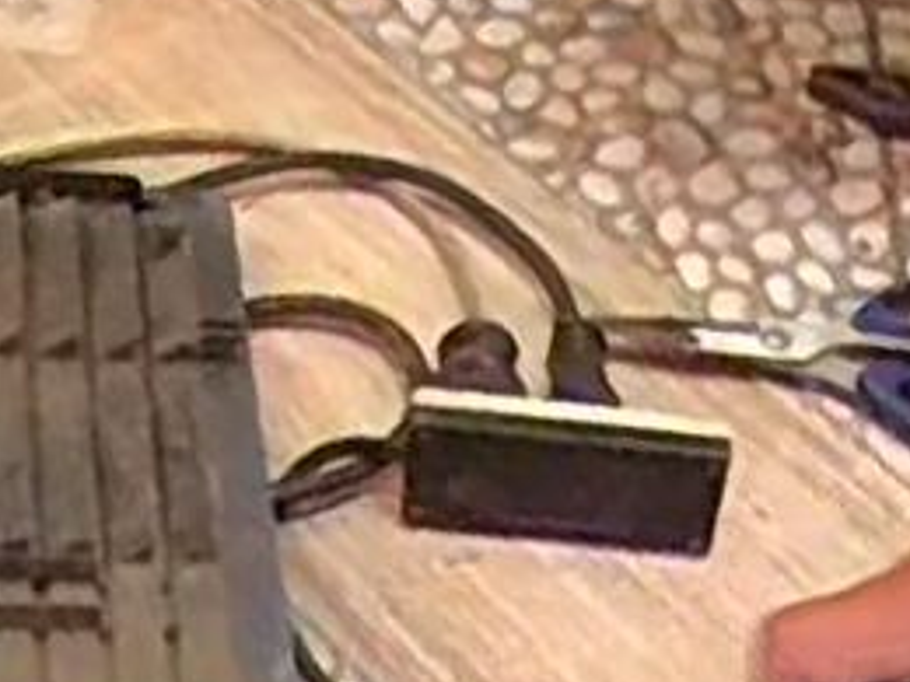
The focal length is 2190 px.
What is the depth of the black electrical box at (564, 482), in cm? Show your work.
Edge pixels: (398, 457), (725, 491)
Real size: about 10.4 cm
Size in pixels = sqrt((725 - 398)^2 + (491 - 457)^2) = 329 px
Depth = focal length * real size / size in pixels = 2190 * 10.4 / 329 = 69.2 cm
